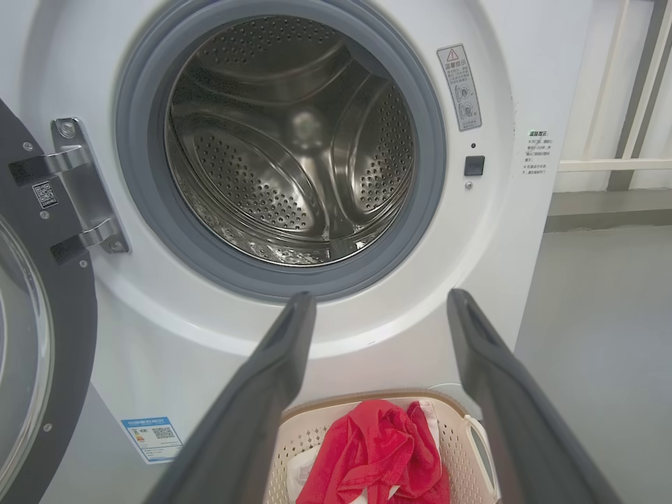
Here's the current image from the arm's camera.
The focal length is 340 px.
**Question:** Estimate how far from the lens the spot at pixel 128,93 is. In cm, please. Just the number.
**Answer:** 36

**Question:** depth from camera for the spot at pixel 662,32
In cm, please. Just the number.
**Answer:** 108

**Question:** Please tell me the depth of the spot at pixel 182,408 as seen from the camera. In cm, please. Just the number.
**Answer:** 54

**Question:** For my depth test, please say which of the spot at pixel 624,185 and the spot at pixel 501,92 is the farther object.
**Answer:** spot at pixel 624,185

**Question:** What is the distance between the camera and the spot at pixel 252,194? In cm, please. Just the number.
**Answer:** 81

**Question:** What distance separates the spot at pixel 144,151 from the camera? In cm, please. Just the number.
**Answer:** 38

